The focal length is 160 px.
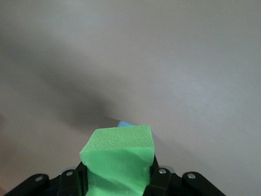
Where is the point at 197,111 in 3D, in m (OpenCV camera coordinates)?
(0.128, 0.024, 0.303)

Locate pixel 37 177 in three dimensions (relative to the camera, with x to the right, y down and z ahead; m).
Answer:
(-0.063, 0.053, 0.105)

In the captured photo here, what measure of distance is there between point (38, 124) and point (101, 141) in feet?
0.79

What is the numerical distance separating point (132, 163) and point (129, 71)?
20.4cm

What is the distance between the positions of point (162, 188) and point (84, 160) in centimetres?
6.5

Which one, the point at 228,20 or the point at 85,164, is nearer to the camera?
the point at 85,164

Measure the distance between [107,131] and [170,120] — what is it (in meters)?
0.18

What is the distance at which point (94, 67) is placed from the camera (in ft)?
0.99

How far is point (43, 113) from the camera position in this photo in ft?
1.03

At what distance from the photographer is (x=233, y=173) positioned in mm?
314

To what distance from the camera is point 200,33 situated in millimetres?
287

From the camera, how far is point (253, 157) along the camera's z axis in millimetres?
308

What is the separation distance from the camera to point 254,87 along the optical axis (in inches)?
11.55

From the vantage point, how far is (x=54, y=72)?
0.996 ft

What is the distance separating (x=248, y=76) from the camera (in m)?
0.29

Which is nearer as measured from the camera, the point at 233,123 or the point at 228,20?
the point at 228,20

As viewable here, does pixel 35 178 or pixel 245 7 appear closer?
pixel 35 178
